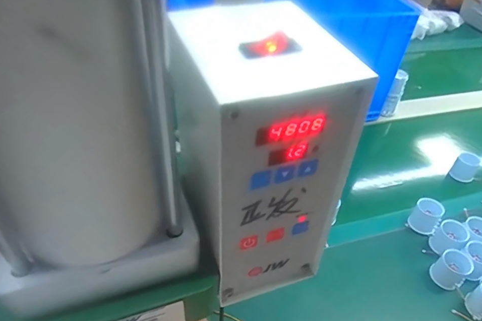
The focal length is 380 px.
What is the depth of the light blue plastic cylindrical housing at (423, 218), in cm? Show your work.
Edges: (435, 199), (416, 232)
Actual span ~ 7.6 cm
Span in pixels = sqrt((435 - 416)**2 + (232 - 199)**2) = 38 px
Distance = focal length * actual span / span in pixels = 380 * 7.6 / 38 = 76.0 cm
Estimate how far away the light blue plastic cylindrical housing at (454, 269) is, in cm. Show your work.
Edges: (466, 254), (437, 285)
Actual span ~ 7.6 cm
Span in pixels = sqrt((466 - 437)**2 + (285 - 254)**2) = 42 px
Distance = focal length * actual span / span in pixels = 380 * 7.6 / 42 = 68.8 cm
